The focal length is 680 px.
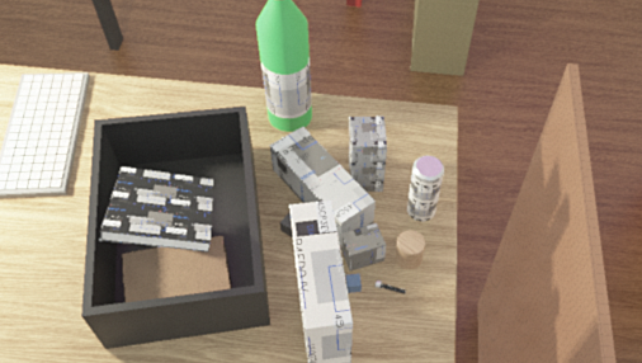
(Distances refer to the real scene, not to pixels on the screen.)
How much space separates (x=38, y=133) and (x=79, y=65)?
59.97 inches

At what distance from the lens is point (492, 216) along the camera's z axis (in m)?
2.313

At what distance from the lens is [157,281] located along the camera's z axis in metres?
1.111

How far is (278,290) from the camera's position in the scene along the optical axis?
115.9 centimetres

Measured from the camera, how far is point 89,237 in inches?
42.90

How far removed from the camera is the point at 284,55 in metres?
1.210

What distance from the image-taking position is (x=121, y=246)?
1216 millimetres

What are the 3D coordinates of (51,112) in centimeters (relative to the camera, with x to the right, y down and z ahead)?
(-51.7, -13.1, 138.9)

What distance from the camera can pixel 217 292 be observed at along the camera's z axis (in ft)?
3.365

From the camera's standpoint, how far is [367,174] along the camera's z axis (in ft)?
4.052

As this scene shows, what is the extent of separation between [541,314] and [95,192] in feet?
2.784

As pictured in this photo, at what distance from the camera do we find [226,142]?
1306 mm

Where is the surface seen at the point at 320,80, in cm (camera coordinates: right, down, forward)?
(0.2, -39.6, 271.8)

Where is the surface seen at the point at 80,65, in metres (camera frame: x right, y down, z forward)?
(-0.923, -0.445, 2.782)

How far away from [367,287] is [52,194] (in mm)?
595

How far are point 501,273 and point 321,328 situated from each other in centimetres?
104.2
